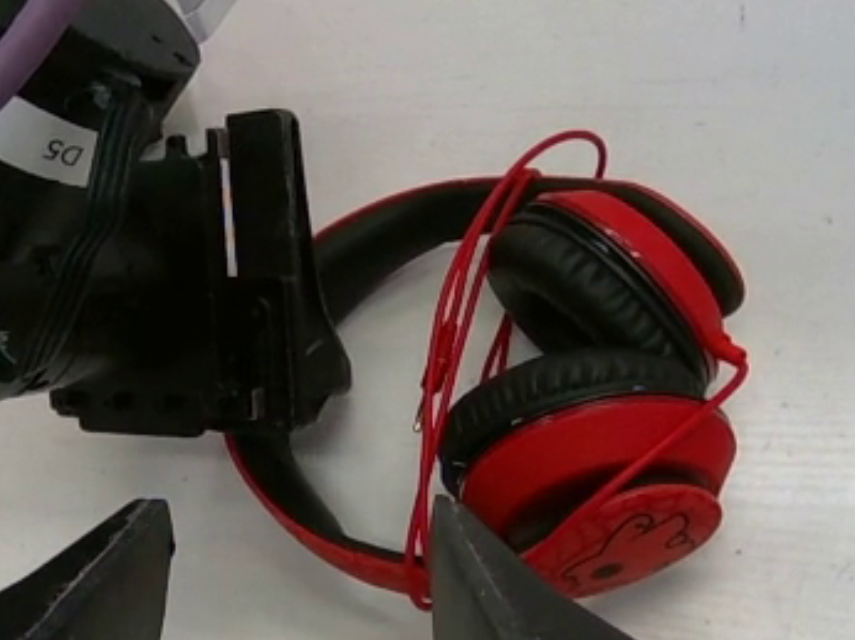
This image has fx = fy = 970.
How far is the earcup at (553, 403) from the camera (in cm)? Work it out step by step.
True size: about 7.4 cm
Edge pixels: (441, 446), (671, 358)
Size in pixels = sqrt((671 - 441)^2 + (446 - 358)^2) = 246 px
Depth = focal length * true size / size in pixels = 970 * 7.4 / 246 = 29.2 cm
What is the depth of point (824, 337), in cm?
35.6
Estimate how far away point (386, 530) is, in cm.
36.9
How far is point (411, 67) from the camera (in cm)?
46.3
